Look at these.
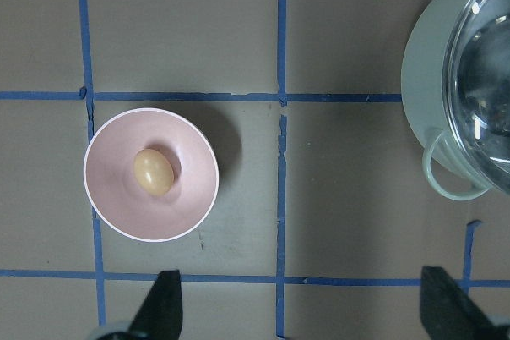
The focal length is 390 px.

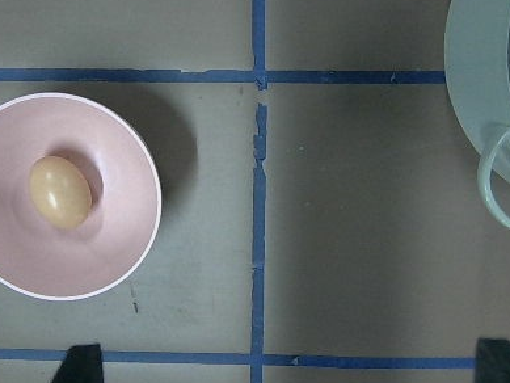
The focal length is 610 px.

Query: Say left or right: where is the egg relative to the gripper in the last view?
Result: left
